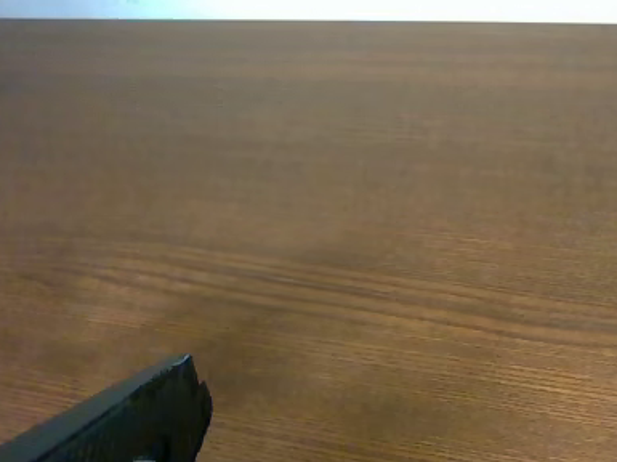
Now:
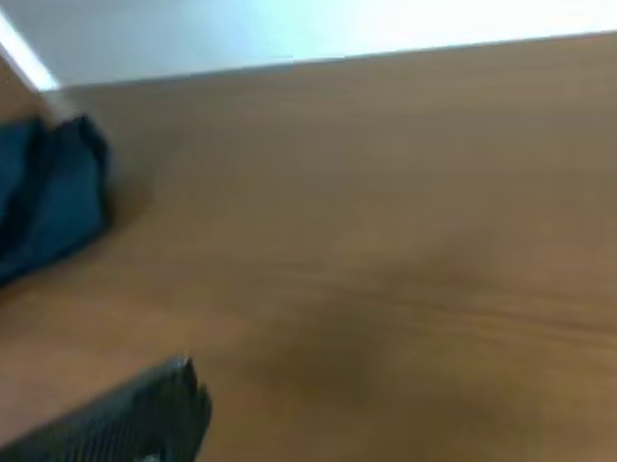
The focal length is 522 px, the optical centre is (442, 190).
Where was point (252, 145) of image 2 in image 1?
[98, 105]
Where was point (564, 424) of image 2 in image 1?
[421, 413]
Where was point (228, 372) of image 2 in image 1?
[23, 362]
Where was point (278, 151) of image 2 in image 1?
[129, 114]
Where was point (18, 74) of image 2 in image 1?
out of view
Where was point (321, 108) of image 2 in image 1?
[188, 72]
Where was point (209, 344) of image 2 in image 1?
[2, 328]
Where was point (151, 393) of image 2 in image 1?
on the gripper
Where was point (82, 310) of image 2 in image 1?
out of view
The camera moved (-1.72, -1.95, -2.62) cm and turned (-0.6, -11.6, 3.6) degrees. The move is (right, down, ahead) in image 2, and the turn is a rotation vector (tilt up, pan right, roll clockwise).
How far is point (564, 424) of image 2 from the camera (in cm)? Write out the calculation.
Same point in image 1: (421, 413)
Lens distortion: small
Without the rotation = (421, 413) rotated by (0.6, 11.6, -3.6) degrees = (541, 407)
Disparity in x = 541 - 564 = -23 px
Pixels from centre = 541 - 442 = 99 px
Depth = (focal length * move right - pixels from centre * move ahead) / disparity = (522 * (-1.72) - 99 * (-2.62)) / (-23) = (-897.84 - (-259.38)) / (-23) = -638.46 / (-23) = 27.8 cm
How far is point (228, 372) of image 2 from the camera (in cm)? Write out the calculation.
Same point in image 1: (23, 362)
Lens distortion: too large to triangulate
Depth: about 34.8 cm
